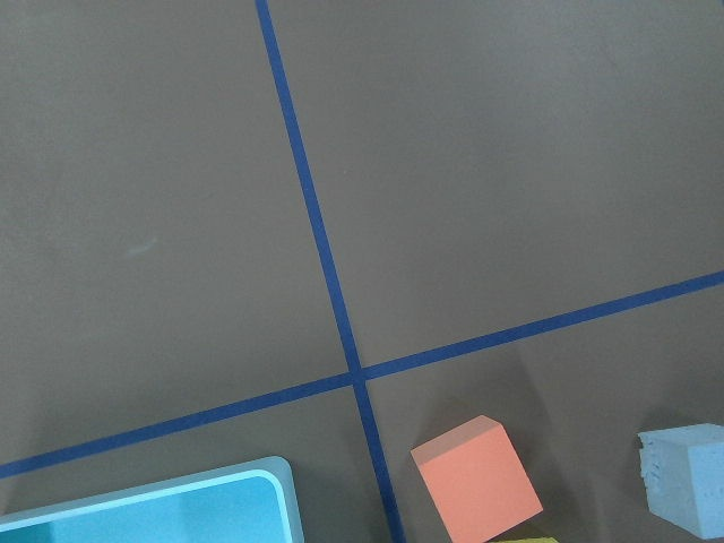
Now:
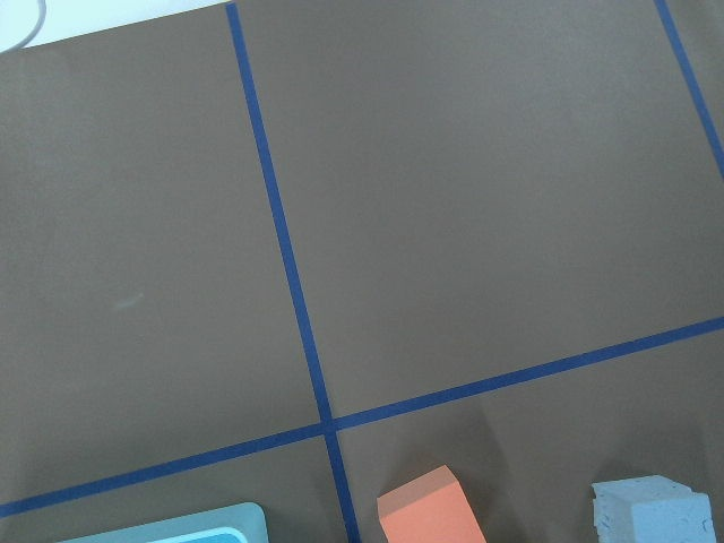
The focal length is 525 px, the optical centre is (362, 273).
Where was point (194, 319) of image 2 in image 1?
[212, 265]
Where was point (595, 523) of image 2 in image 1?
[642, 474]
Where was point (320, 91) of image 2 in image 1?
[342, 25]
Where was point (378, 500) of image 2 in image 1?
[412, 452]
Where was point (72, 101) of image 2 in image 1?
[78, 38]
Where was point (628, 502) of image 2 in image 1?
[683, 446]
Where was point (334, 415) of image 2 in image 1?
[362, 364]
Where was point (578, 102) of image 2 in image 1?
[614, 36]
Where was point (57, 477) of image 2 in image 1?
[68, 433]
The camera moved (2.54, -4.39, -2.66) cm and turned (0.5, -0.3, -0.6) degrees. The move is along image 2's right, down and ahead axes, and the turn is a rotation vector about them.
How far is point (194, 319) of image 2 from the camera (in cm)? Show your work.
In image 1: (212, 265)
Lens distortion: small
With the camera's turn undone = (212, 265) rotated by (-0.5, 0.3, 0.6) degrees = (215, 268)
Disparity in y = 268 - 319 = -51 px
Pixels from centre = 268 - 273 = -5 px
Depth = (focal length × move down - pixels from centre × move ahead) / disparity = (525 × (-4.39) - (-5) × (-2.66)) / (-51) = (-2304.75 - 13.3) / (-51) = -2318.05 / (-51) = 45.5 cm
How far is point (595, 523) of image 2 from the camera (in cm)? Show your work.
In image 1: (642, 474)
Lens distortion: small
With the camera's turn undone = (642, 474) rotated by (-0.5, 0.3, 0.6) degrees = (644, 483)
Disparity in x = 644 - 595 = 49 px
Pixels from centre = 644 - 362 = 282 px
Depth = (focal length × move right - pixels from centre × move ahead) / disparity = (525 × 2.54 - 282 × (-2.66)) / 49 = (1333.5 - (-750.12)) / 49 = 2083.62 / 49 = 42.5 cm
